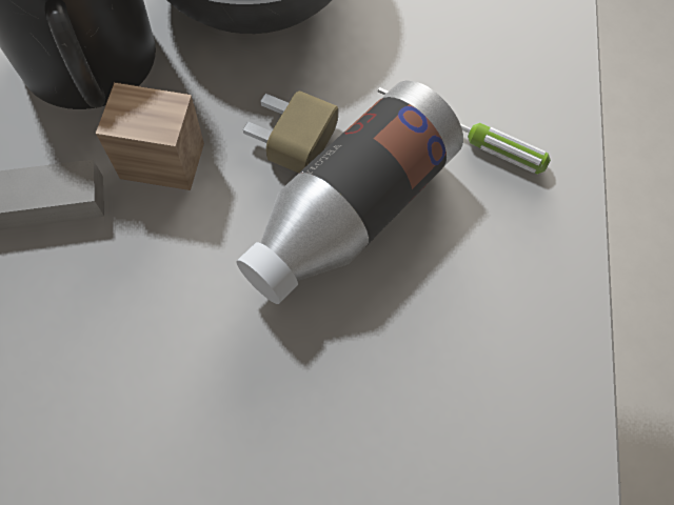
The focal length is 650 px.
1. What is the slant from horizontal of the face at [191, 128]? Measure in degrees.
90
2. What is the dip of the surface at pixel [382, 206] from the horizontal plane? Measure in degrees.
58
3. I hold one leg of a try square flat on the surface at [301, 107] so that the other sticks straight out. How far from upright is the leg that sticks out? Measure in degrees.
0
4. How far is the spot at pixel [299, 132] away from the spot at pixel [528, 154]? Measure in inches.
5.2
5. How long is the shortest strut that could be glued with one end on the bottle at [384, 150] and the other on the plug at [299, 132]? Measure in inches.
0.3
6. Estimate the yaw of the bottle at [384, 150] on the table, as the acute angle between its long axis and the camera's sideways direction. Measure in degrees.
48
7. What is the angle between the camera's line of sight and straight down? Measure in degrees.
24
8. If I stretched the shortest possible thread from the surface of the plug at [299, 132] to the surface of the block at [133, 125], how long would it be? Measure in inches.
0.9
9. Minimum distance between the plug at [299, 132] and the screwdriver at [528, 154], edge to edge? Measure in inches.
1.2
